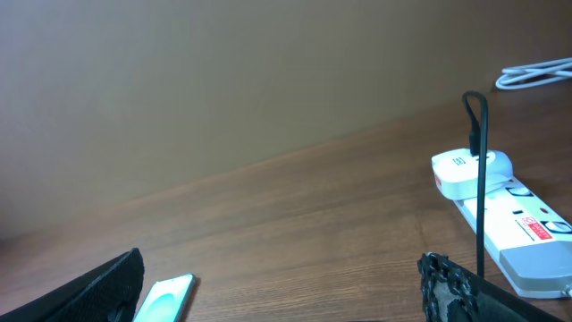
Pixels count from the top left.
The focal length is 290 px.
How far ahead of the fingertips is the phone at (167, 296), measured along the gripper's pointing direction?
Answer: Approximately 19.1 centimeters.
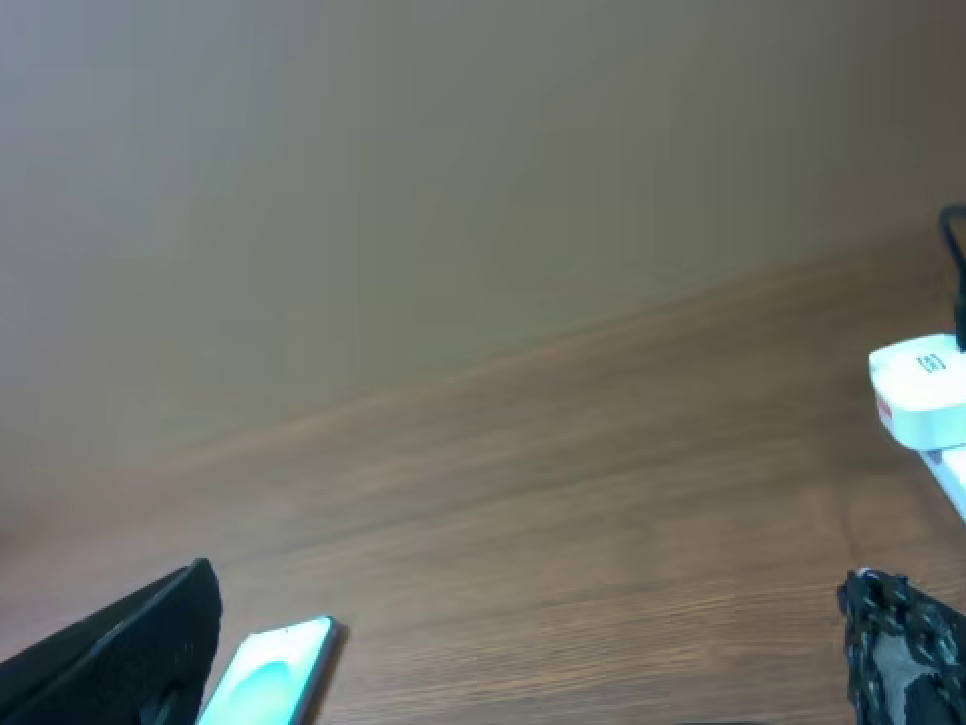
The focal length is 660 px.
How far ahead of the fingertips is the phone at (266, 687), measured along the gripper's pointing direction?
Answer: Approximately 17.7 centimeters.
